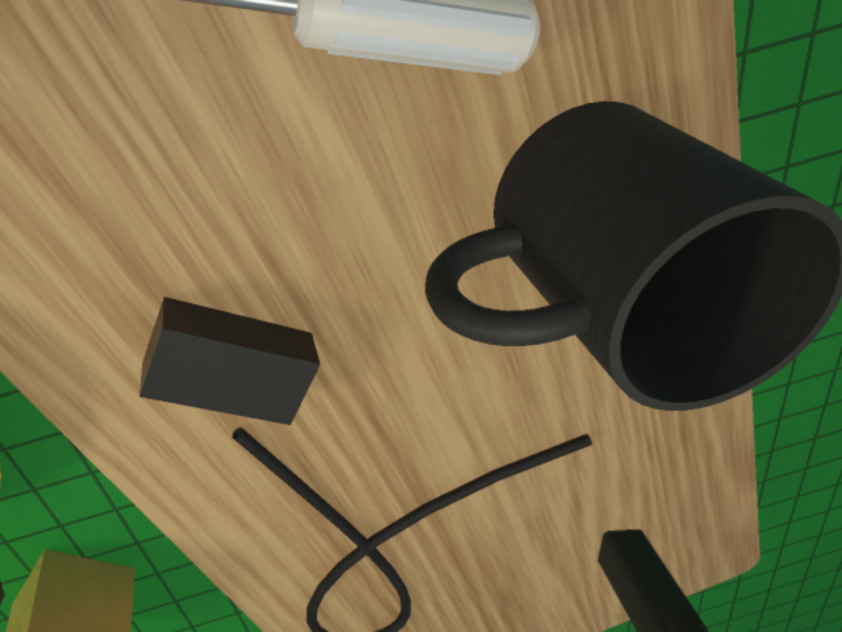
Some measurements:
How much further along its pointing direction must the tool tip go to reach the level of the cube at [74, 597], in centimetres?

11.5 cm.

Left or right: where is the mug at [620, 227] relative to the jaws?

Right.

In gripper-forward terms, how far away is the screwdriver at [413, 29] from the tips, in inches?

3.9 in.

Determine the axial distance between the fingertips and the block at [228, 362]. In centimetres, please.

10.9 cm.

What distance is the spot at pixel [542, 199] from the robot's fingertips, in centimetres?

13.3 cm.

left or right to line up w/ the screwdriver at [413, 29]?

Right.

